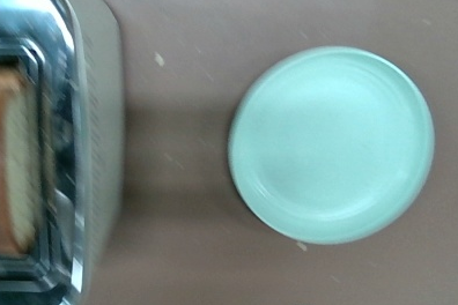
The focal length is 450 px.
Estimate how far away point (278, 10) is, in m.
0.43
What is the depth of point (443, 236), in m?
0.49
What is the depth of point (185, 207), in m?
0.48
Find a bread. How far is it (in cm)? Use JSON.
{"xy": [5, 177], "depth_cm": 24.1}
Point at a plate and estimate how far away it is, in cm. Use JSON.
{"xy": [331, 146], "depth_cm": 46.0}
